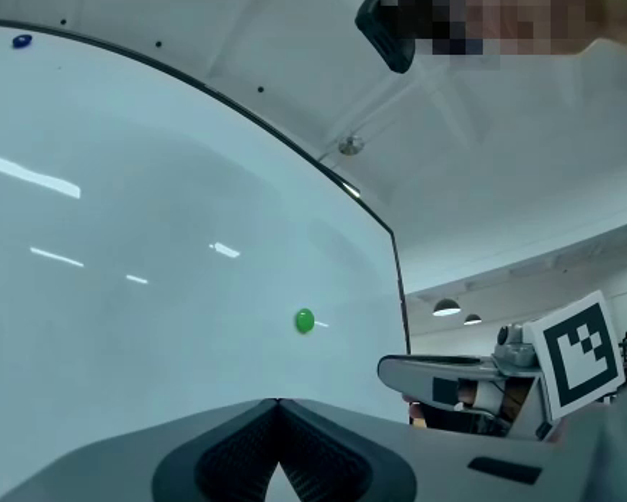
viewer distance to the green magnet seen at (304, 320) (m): 0.27
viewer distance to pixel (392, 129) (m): 2.26
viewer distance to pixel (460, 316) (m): 4.56
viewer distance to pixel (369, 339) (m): 0.38
